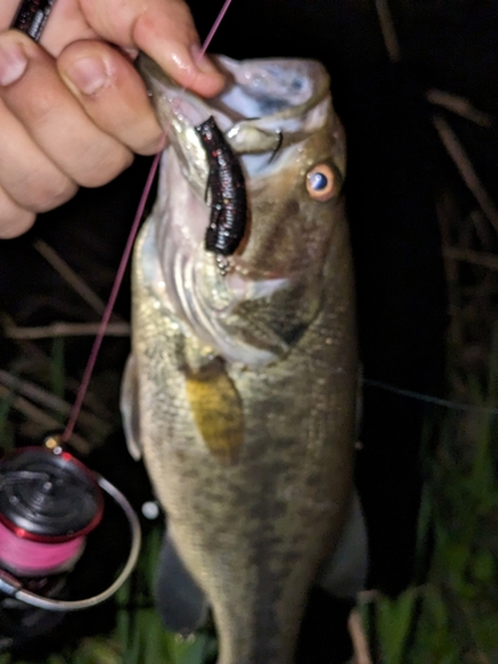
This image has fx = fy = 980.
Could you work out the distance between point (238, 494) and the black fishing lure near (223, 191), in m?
0.120 m or so.

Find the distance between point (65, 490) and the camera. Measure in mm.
About 353 mm from the camera.

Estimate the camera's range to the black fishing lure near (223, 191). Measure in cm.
Depth: 29.8 cm.

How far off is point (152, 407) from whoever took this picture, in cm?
Roughly 35.1 cm.

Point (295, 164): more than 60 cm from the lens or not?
No

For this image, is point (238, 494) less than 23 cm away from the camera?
No

